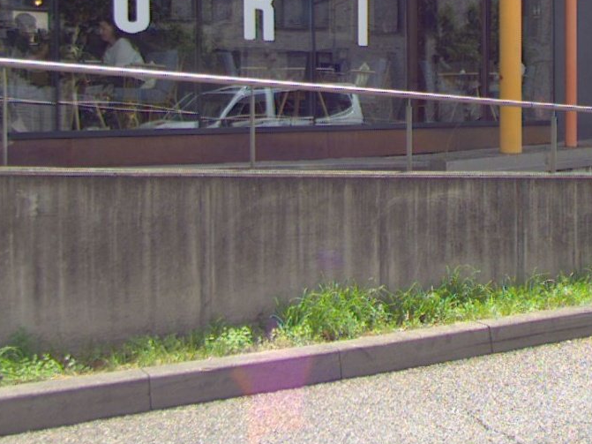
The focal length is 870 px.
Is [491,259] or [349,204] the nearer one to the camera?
[349,204]

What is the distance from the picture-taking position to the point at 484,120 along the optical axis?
39.2ft

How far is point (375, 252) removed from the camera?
5.73 m

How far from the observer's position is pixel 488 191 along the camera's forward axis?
6.20 metres

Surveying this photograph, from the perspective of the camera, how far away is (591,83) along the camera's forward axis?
539 inches

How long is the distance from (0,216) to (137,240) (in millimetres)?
730

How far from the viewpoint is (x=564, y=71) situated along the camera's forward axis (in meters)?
11.6

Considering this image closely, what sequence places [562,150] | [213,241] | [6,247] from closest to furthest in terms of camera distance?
[6,247]
[213,241]
[562,150]

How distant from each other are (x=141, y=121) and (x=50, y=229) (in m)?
6.00

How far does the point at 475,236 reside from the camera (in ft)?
20.2

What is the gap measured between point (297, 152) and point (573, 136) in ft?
16.0

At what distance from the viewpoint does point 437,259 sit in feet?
19.7

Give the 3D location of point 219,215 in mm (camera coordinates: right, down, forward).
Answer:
(-442, -39, 5144)

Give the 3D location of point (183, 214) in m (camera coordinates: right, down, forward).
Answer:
(-0.63, -0.04, 5.05)

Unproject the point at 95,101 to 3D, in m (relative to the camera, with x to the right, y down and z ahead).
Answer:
(-2.04, -1.19, 8.98)

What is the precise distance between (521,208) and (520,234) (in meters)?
0.19

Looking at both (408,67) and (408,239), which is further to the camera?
(408,67)

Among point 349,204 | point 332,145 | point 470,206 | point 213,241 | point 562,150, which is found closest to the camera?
point 213,241

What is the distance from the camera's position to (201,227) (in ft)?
16.7

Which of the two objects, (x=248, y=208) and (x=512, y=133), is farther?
(x=512, y=133)

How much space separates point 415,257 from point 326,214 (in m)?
0.76

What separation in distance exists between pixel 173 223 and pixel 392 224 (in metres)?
1.53

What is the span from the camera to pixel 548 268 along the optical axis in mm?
6595
